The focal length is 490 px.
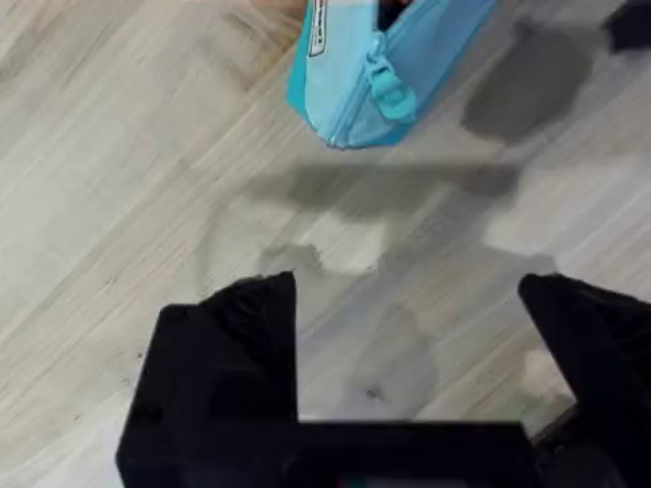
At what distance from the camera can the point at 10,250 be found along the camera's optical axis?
1.096 feet

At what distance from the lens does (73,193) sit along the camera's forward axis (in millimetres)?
329

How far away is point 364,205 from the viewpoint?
0.319m

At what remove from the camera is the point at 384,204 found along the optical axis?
318 millimetres

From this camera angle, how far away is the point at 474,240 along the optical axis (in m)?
0.316

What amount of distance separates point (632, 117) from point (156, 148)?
0.296 metres

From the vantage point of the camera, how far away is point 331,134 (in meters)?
0.270

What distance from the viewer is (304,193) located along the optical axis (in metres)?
0.320

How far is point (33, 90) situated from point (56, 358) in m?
0.186

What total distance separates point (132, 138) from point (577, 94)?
0.922 feet

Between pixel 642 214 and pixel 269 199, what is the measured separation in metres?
0.228

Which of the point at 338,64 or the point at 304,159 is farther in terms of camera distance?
the point at 304,159

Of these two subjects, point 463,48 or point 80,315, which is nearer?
point 463,48

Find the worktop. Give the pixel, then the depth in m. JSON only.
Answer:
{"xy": [31, 204], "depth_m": 0.331}

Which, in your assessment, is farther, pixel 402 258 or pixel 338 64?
pixel 402 258

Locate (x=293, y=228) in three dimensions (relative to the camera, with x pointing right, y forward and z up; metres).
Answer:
(-0.021, 0.322, 0.010)

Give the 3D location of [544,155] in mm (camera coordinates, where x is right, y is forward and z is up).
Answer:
(133, 310, 54)

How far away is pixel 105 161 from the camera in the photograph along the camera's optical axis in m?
0.326

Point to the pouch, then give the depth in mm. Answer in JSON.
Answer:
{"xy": [376, 68], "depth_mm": 223}
